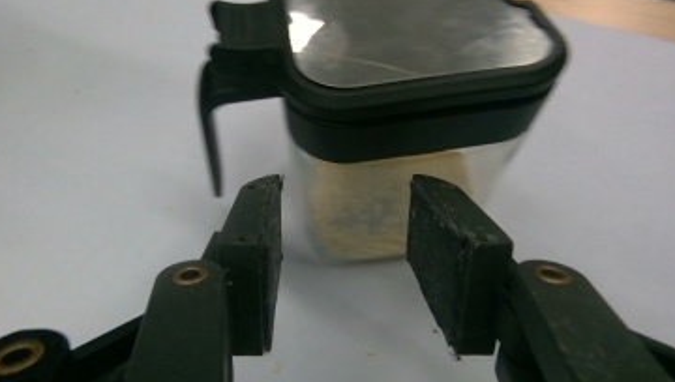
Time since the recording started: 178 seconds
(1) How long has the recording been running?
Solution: 178 seconds
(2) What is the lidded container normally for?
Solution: Storing things, such as food
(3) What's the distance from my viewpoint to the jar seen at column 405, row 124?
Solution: Around 10.1 cm.
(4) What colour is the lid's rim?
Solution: Black
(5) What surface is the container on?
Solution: A plain, pale flat surface
